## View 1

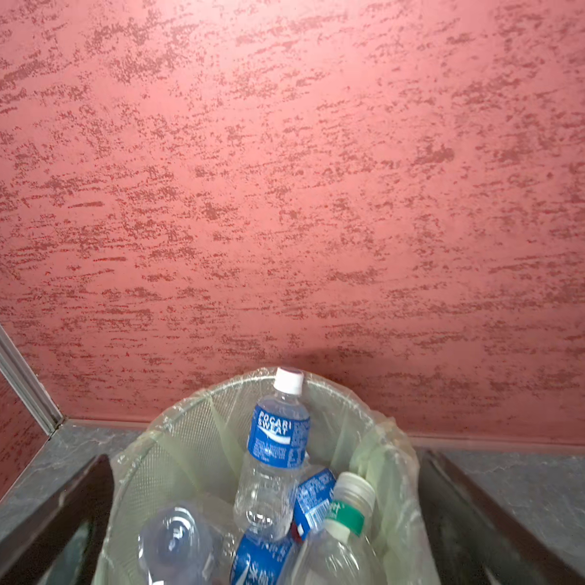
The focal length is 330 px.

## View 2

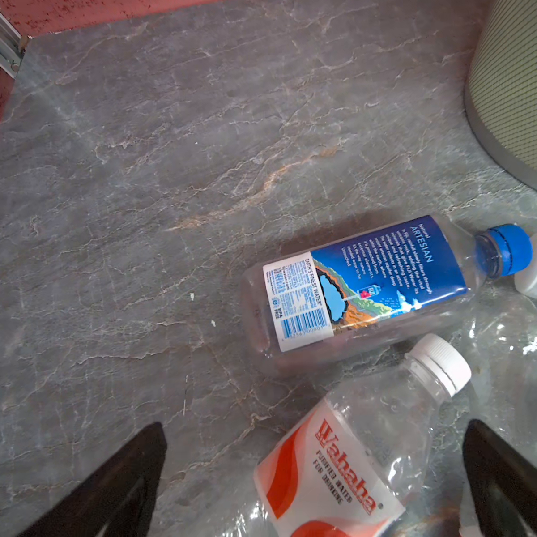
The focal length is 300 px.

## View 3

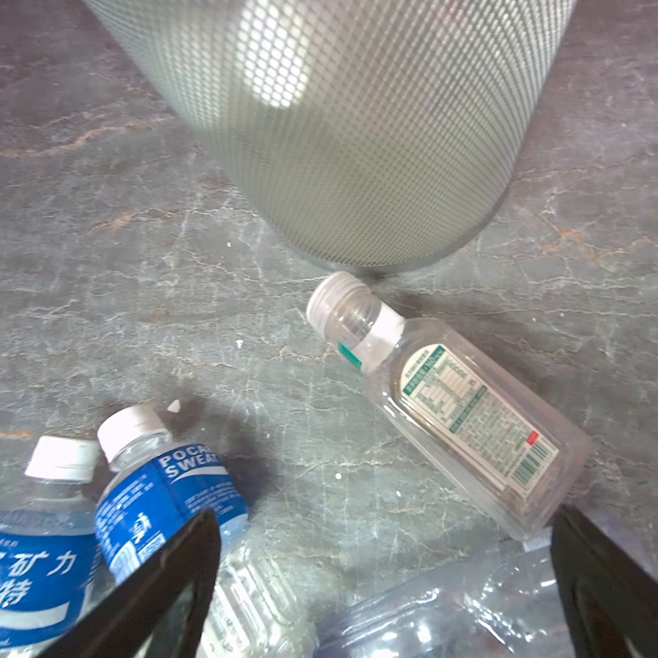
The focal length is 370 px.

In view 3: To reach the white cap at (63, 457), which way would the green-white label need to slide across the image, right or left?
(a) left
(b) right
a
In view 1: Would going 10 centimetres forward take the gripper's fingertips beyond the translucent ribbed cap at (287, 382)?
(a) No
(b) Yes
a
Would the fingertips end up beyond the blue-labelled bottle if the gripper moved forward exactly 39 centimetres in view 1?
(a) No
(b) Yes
b
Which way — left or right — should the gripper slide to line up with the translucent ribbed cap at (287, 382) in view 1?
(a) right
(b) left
a
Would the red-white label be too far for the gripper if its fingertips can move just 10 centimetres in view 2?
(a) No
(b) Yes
a
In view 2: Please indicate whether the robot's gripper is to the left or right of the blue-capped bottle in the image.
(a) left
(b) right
a
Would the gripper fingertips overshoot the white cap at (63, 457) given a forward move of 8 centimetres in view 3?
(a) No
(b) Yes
a
